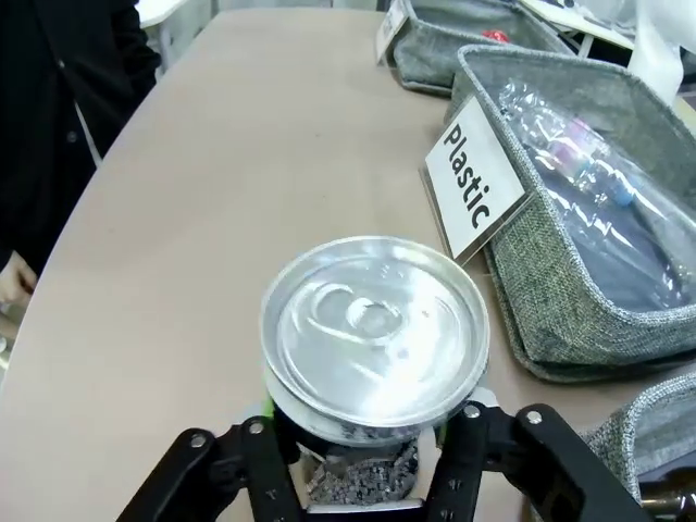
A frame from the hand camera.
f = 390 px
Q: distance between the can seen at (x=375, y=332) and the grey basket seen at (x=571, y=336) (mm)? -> 140 millimeters
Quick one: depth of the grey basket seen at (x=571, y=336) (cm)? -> 18.4 centimeters
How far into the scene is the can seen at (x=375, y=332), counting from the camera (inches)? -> 3.9 inches
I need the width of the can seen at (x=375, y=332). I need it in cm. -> 5.9 centimeters
